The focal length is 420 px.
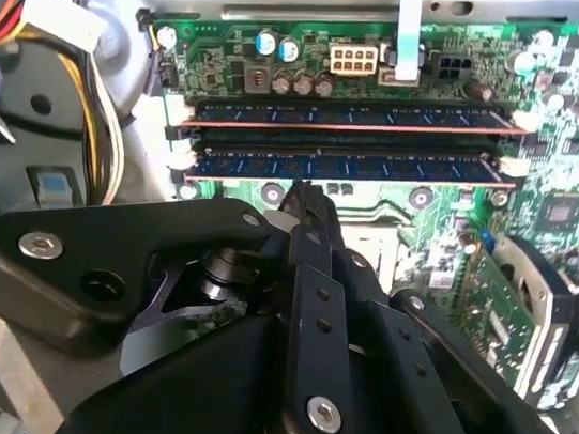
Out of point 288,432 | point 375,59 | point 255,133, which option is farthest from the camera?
point 255,133

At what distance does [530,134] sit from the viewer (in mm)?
174

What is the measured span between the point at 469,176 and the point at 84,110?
0.590ft

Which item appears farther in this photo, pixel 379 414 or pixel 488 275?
pixel 488 275

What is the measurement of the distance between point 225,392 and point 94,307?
24 millimetres

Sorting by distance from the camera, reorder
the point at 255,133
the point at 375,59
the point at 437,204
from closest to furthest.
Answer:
1. the point at 375,59
2. the point at 255,133
3. the point at 437,204

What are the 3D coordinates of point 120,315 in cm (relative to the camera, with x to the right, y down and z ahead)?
(-2.6, 1.5, 6.6)

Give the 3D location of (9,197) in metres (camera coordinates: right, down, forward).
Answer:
(-0.157, -0.011, 0.237)

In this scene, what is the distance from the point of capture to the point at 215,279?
0.348 ft

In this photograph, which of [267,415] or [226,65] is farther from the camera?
[226,65]

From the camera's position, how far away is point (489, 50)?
177 mm

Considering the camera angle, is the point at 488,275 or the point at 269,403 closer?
the point at 269,403

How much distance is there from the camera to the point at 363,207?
0.714 feet

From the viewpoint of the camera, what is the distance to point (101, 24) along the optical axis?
0.535ft

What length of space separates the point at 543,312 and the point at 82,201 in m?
0.23

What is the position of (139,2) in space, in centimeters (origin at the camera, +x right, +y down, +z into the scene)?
(-6.5, -9.3, 18.5)

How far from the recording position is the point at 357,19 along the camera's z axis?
0.18 metres

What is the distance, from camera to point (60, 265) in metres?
0.07

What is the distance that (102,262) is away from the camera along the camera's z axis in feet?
0.24

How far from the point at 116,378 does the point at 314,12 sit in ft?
0.55

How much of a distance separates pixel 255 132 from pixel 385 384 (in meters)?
0.14

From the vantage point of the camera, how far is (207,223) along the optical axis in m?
0.10

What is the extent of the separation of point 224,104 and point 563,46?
14.6 cm
